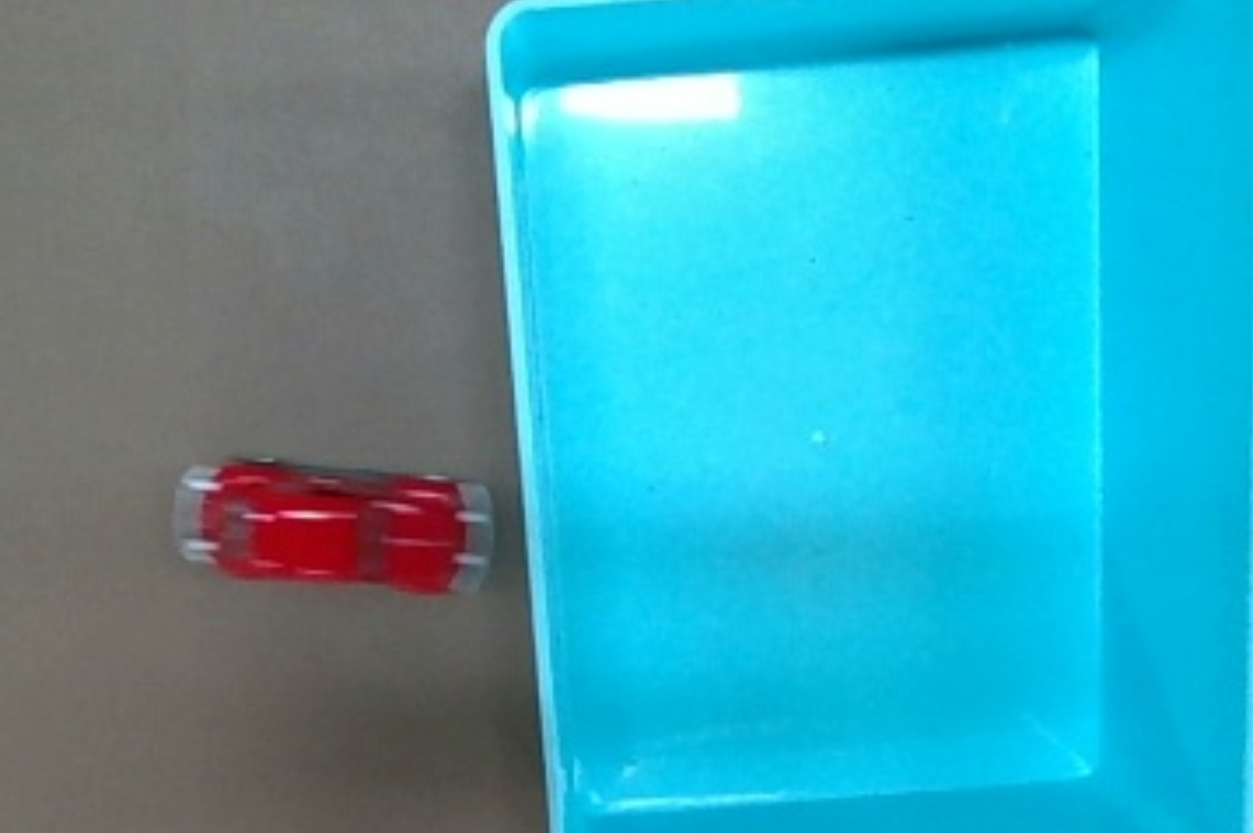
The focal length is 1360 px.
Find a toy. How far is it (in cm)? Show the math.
Position in the image: (264, 519)
Endpoints: (178, 512), (492, 539)
Apparent span = √((492 - 178)² + (539 - 512)²) = 315 px
Real span ≈ 12.1 cm
Depth = focal length · real span / apparent span = 1360 · 12.1 / 315 = 52.2 cm
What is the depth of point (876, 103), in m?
0.51
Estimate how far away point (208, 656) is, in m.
0.55
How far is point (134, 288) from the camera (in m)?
0.53
